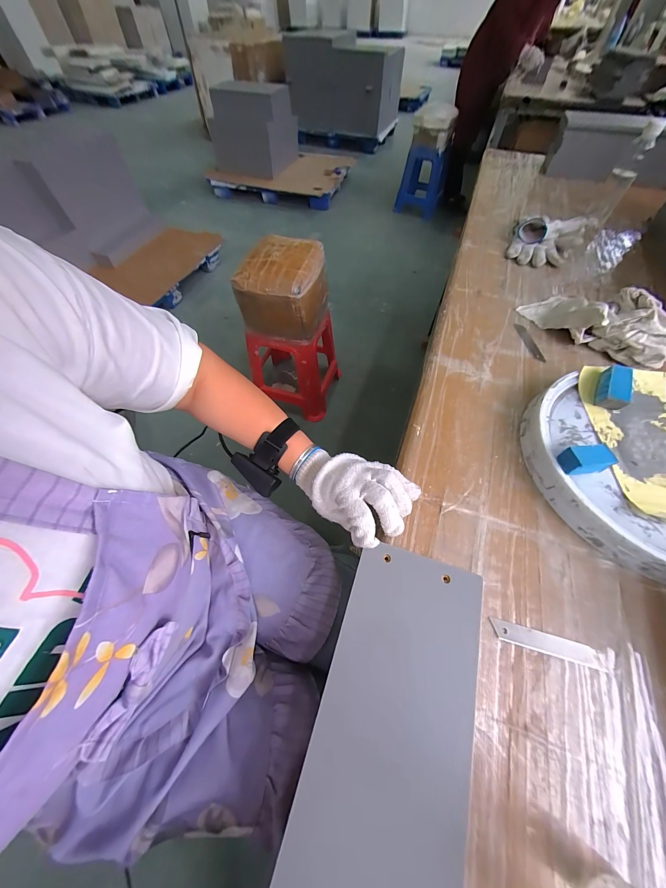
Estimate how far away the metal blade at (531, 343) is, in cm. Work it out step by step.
Edges: (516, 323), (541, 362)
Real span ≈ 8.4 cm
Span in the image = √((541 − 516)² + (362 − 323)²) = 46 px
Focal length ≈ 290 px
Depth = focal length × real span ÷ span in the image = 290 × 8.4 ÷ 46 = 53.0 cm
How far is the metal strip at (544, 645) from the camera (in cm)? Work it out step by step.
Edges: (492, 627), (612, 664)
Real span ≈ 12.4 cm
Span in the image = √((612 − 492)² + (664 − 627)²) = 126 px
Depth = focal length × real span ÷ span in the image = 290 × 12.4 ÷ 126 = 28.5 cm
